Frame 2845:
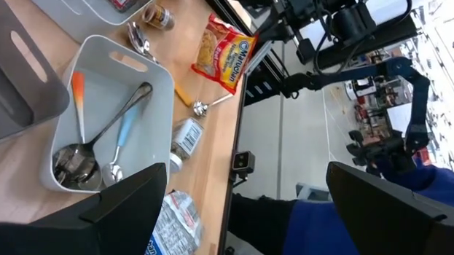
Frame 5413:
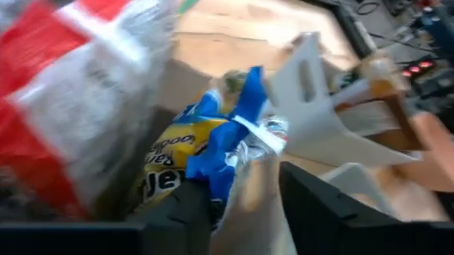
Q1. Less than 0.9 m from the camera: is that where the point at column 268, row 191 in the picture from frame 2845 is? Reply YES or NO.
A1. NO

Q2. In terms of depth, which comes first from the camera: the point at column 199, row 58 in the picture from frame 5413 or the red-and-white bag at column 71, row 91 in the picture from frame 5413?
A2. The red-and-white bag at column 71, row 91 in the picture from frame 5413

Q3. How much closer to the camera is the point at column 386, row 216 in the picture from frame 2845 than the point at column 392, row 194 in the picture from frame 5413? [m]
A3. 0.33 m

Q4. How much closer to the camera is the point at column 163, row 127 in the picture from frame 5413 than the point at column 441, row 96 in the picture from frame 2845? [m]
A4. 4.03 m

